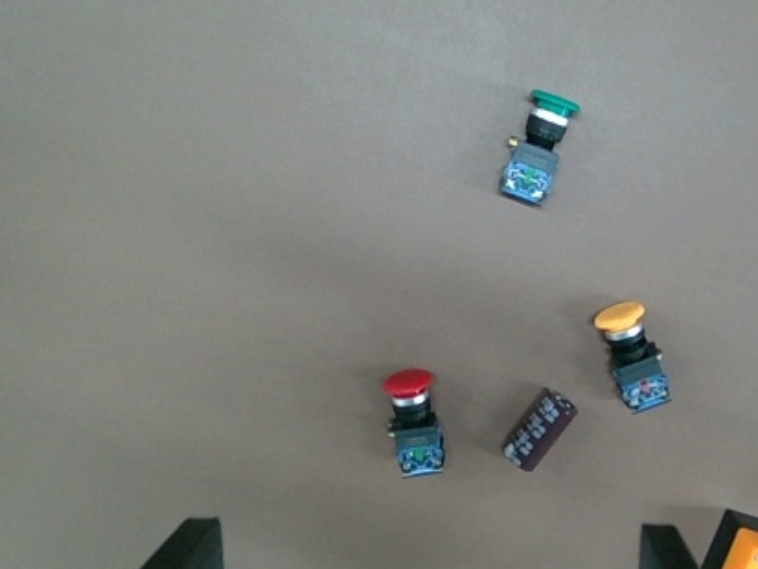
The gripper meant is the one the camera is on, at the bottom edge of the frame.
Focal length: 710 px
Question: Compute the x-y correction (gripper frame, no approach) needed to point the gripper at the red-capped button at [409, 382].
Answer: left 4.3 cm; down 6.0 cm

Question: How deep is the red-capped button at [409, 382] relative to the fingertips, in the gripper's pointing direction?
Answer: roughly 37.7 cm

